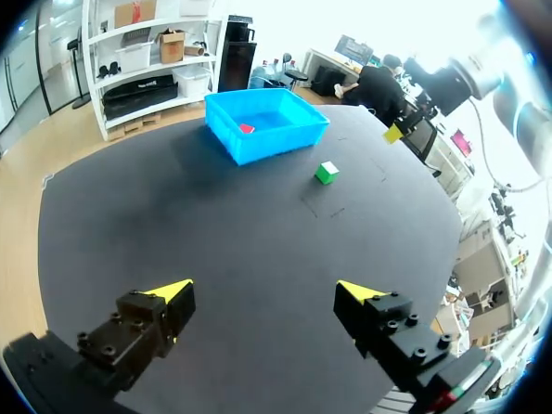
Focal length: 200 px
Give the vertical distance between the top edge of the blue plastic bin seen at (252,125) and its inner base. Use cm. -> 6.6 centimeters
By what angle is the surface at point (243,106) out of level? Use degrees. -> 84 deg
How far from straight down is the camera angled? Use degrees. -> 38 deg
